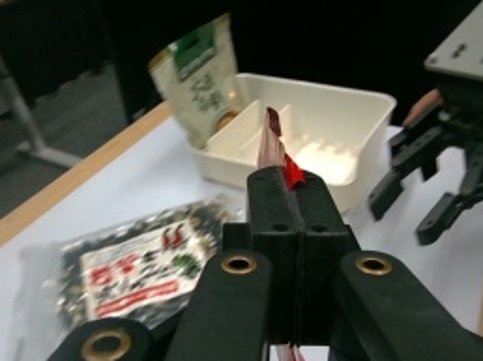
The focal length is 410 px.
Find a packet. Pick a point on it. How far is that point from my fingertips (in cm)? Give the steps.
Where the fingertips would meet: pixel (272, 203), depth ≈ 10.8 cm
Packet: pixel (195, 66), depth ≈ 49.2 cm
Forward = object depth - fingertip depth = 49.2 - 10.8 = 38.4 cm
Right of the fingertips ≈ -7.6 cm
Down from the fingertips ≈ -18.3 cm
Distance = sqrt(forward^2 + right^2 + down^2) = sqrt(38.4^2 + (-7.6)^2 + (-18.3)^2) = 43.2 cm
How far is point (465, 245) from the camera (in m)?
0.425
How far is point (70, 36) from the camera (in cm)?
236.1
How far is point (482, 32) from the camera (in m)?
0.283
